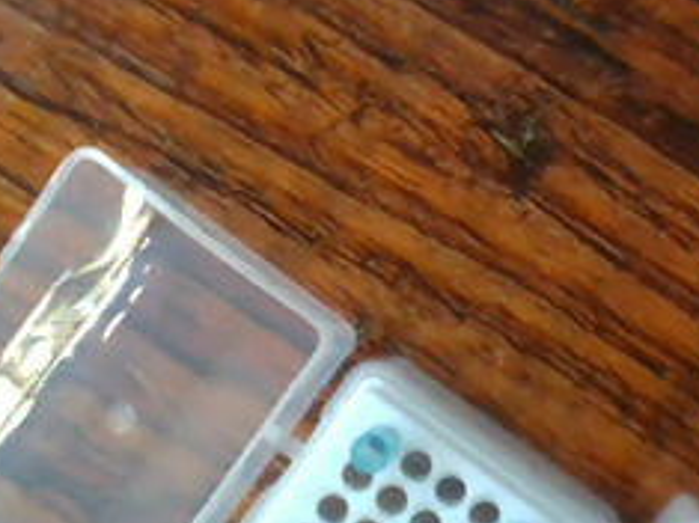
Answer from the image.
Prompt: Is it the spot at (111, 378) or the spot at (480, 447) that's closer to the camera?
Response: the spot at (480, 447)

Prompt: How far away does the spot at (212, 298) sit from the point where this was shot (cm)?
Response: roughly 44.0 cm

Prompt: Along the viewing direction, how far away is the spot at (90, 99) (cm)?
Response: roughly 45.0 cm

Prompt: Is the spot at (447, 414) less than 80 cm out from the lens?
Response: yep

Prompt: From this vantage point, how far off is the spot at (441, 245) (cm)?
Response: roughly 43.4 cm

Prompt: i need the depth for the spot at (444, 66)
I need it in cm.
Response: roughly 43.2 cm

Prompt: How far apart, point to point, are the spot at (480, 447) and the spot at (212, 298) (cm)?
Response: roughly 10.6 cm

